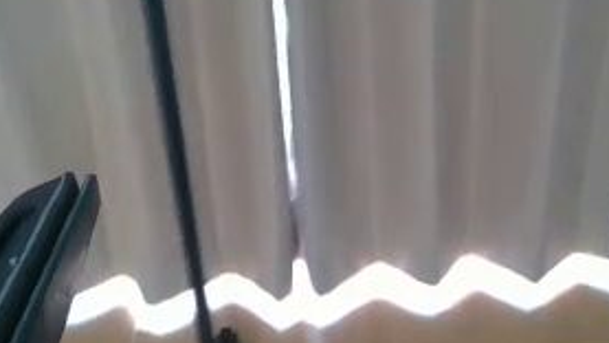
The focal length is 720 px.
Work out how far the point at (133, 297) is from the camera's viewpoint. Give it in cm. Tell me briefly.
124 cm from the camera.
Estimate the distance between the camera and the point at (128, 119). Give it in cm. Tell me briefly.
Maybe 105 cm.
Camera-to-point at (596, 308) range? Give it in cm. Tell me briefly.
Roughly 116 cm from the viewpoint.
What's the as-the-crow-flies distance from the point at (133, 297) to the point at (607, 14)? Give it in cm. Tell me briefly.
Approximately 86 cm.
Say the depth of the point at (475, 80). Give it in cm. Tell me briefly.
The depth is 103 cm.
